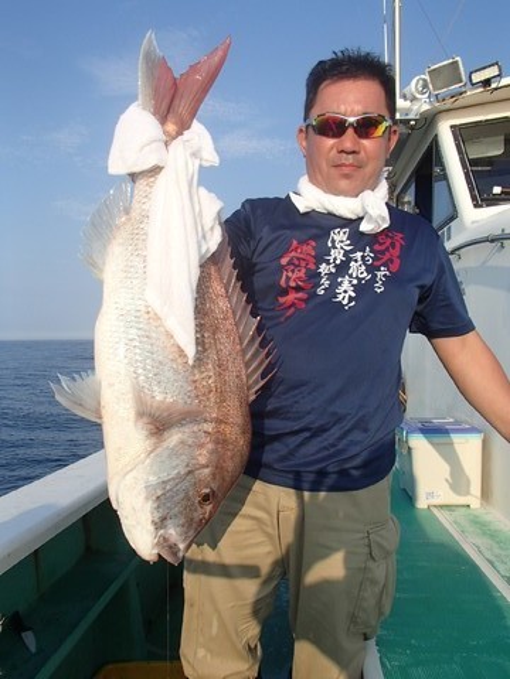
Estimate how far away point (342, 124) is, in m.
0.959
